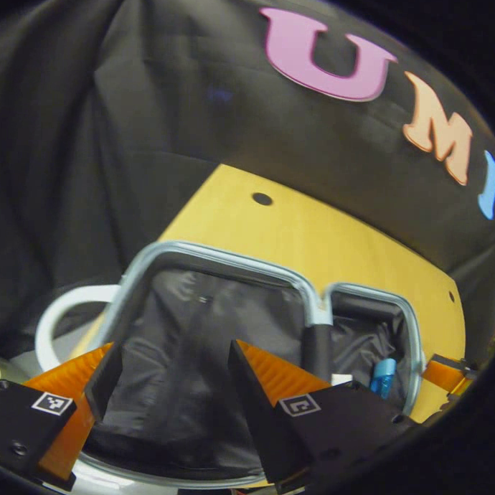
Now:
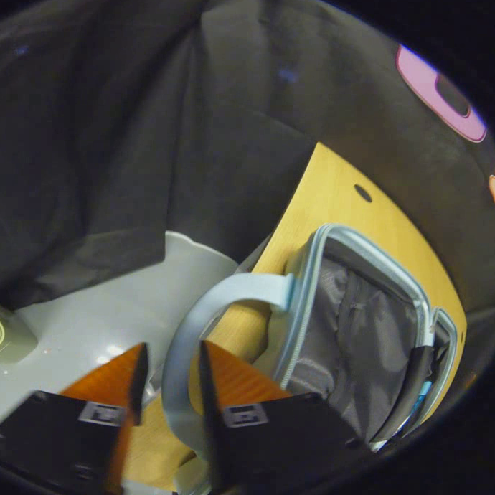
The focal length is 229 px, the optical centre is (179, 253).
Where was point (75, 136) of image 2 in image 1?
[20, 210]
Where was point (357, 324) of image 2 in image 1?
[210, 315]
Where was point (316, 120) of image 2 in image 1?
[211, 144]
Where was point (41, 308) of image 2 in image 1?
[33, 356]
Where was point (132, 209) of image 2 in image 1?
[85, 260]
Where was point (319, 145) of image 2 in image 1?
[221, 167]
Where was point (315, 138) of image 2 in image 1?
[217, 162]
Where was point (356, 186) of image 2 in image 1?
[255, 194]
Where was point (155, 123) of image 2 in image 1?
[81, 185]
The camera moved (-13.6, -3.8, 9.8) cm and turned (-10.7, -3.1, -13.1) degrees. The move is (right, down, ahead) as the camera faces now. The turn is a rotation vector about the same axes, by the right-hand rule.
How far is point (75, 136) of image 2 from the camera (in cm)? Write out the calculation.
In image 1: (20, 210)
Lens distortion: too large to triangulate
Depth by eye ≈ 38.0 cm
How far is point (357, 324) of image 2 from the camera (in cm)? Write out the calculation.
In image 1: (210, 315)
Lens distortion: too large to triangulate
Depth by eye ≈ 16.9 cm
